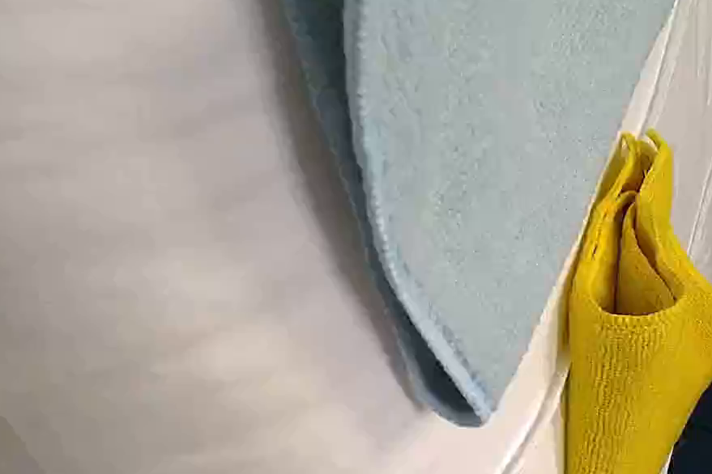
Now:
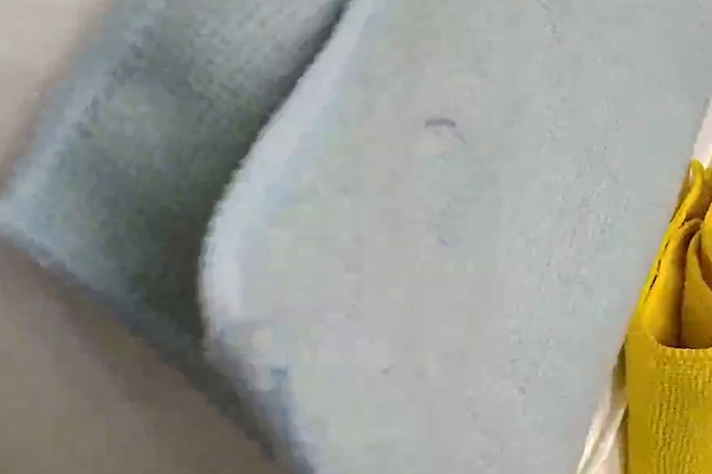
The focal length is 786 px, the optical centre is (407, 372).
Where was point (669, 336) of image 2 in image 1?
[609, 302]
